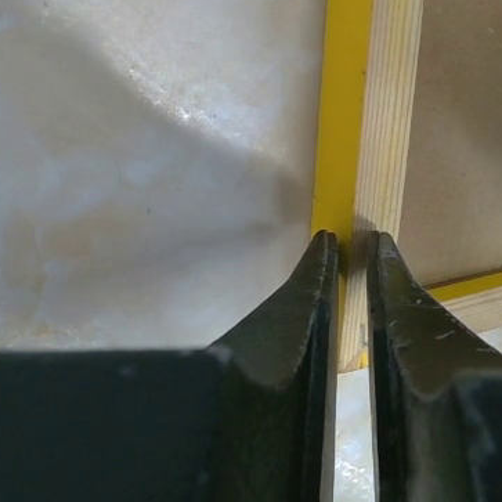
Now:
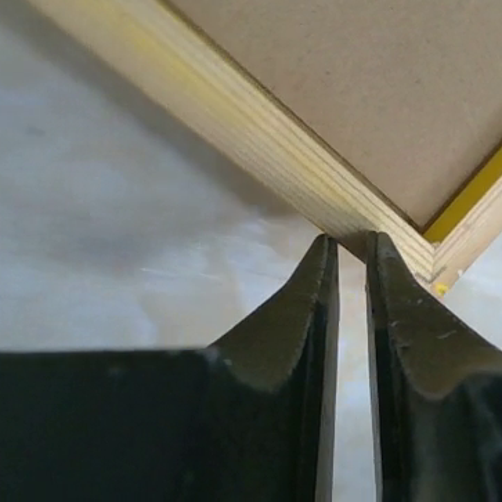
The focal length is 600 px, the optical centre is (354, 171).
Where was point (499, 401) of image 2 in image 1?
on the gripper
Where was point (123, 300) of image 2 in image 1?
hidden
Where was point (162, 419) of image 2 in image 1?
on the gripper
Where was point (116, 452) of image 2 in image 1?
on the gripper
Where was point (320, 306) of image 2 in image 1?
on the gripper
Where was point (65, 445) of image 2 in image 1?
on the gripper
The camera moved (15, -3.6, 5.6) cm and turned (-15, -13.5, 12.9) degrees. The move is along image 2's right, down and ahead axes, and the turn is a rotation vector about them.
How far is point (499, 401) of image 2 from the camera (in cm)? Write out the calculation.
Same point in image 1: it moves with the camera, so can't triangulate
Estimated depth ≈ 3.4 cm
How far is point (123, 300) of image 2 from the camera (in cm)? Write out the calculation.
Same point in image 1: hidden, so can't triangulate
Estimated depth ≈ 14.9 cm
